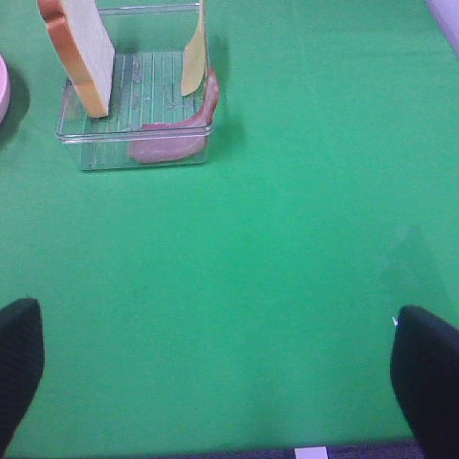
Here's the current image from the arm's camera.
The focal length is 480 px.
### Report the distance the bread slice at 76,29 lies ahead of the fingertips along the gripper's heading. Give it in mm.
342

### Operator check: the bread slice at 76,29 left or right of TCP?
left

